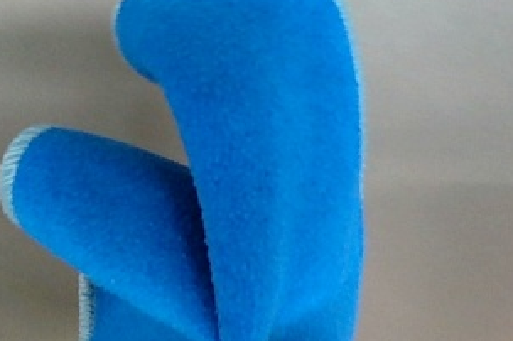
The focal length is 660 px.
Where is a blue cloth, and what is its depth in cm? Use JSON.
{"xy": [223, 259], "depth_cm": 15.1}
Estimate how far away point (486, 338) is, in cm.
46.2
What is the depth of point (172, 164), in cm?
18.0
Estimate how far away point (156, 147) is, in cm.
41.5
